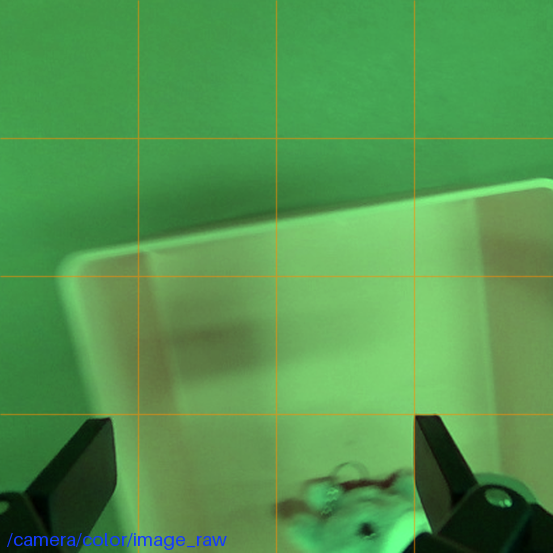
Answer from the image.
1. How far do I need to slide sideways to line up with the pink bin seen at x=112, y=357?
Best guess: 3 inches left.
